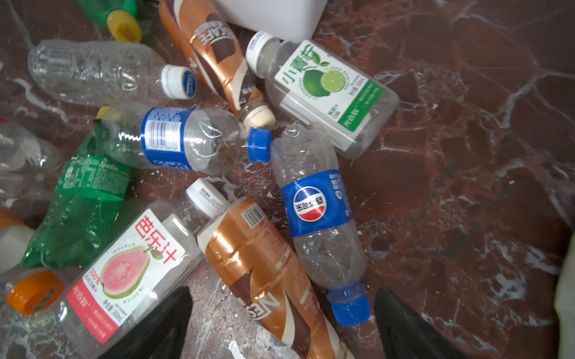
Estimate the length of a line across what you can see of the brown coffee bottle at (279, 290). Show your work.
Physical span ≈ 5.0 cm
Endpoints: (250, 313), (304, 271)
Apparent span = sqrt((304 - 250)^2 + (313 - 271)^2) = 68 px
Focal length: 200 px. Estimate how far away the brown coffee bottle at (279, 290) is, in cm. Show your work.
Distance = focal length * physical span / apparent span = 200 * 5.0 / 68 = 14.7 cm
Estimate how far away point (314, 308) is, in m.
0.160
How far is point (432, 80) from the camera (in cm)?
23.2
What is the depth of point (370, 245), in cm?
20.2
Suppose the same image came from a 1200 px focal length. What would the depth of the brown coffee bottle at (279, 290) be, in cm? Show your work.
Distance = focal length * physical span / apparent span = 1200 * 5.0 / 68 = 88.2 cm
